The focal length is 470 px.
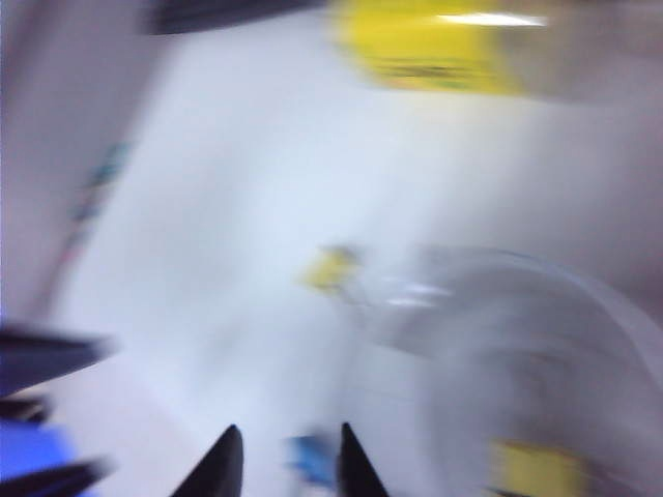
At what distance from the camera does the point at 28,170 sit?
60.6cm

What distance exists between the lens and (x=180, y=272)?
37.0cm

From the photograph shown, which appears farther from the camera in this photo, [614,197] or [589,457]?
[614,197]

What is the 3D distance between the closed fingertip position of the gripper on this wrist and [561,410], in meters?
0.120

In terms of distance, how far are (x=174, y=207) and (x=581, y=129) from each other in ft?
1.055

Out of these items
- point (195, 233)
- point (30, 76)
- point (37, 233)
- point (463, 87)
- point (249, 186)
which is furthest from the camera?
point (37, 233)

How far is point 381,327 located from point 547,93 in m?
0.133

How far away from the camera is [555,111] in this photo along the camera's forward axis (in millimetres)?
212

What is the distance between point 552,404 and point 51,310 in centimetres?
65.6

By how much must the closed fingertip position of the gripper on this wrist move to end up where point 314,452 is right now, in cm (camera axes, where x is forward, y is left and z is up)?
(12.9, 0.2, -6.1)

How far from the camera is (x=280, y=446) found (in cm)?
25.2

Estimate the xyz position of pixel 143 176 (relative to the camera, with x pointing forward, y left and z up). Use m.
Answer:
(0.471, 0.193, 0.070)

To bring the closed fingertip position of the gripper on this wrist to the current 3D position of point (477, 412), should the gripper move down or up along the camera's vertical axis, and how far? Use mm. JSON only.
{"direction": "down", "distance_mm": 30}

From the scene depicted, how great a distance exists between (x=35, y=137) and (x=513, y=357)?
641mm

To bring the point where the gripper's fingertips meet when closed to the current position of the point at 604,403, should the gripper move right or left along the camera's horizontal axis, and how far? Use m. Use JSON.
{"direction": "right", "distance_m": 0.102}

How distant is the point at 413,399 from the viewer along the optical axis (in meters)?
0.211

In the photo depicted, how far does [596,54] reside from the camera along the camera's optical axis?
0.207 meters

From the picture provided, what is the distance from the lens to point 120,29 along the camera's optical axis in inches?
24.99

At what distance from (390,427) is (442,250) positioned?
8.6 cm

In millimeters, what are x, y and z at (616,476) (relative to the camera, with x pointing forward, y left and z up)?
(155, -92, -76)

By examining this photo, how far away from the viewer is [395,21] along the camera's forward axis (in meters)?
0.213

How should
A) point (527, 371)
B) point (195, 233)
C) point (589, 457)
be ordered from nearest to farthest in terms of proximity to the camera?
point (589, 457), point (527, 371), point (195, 233)

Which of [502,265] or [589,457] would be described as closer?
[589,457]

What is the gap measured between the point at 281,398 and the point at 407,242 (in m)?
0.111

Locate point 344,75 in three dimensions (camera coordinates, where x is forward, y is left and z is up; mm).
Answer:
(316, -5, 115)

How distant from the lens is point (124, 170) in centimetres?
50.7

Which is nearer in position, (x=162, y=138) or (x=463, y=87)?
(x=463, y=87)
